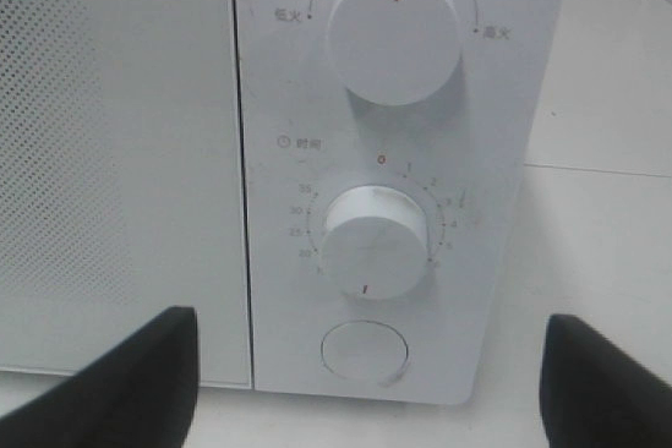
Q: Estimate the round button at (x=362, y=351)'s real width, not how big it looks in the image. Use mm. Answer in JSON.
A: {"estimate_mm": 35}
